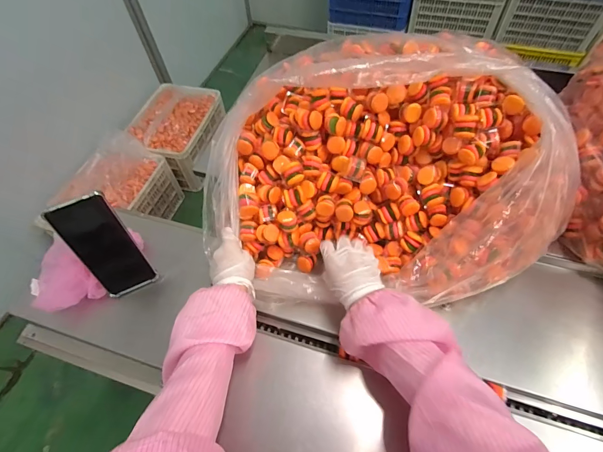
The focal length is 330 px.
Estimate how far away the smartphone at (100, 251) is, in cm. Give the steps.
Edge pixels: (68, 202), (133, 291)
Actual size across the line of sight ≈ 16.4 cm
Size in the image = √((133 − 68)² + (291 − 202)²) = 110 px
Depth = focal length × actual size / size in the image = 330 × 16.4 / 110 = 49.2 cm
